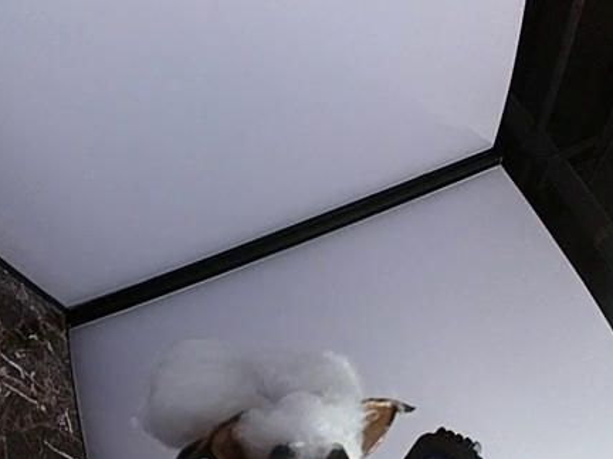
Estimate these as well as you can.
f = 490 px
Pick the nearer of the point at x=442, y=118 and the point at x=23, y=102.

The point at x=23, y=102.

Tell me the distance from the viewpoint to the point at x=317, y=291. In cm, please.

Roughly 89.9cm.

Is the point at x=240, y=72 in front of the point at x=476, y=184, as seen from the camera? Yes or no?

Yes.

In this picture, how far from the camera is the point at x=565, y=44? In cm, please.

Roughly 210.5cm.

